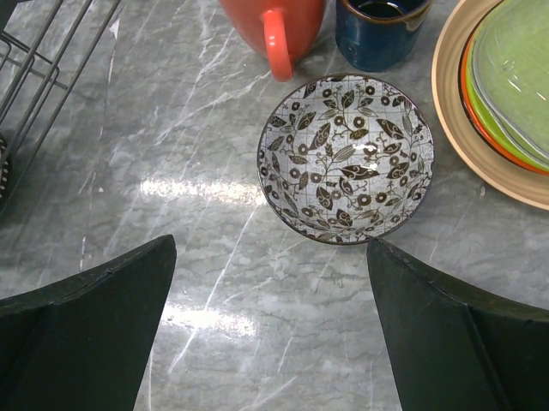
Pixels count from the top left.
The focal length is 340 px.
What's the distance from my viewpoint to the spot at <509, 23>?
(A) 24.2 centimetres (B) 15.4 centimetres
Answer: A
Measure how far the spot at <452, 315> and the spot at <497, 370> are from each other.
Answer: 1.6 centimetres
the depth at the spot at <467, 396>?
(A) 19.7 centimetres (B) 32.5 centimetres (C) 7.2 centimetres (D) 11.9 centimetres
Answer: C
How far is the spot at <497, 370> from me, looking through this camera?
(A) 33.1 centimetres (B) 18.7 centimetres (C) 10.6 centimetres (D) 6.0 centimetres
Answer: D
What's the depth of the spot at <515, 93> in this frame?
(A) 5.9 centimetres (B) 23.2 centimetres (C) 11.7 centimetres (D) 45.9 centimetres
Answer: B
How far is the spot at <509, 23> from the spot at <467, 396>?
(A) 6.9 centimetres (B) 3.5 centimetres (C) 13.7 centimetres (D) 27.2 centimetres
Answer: D
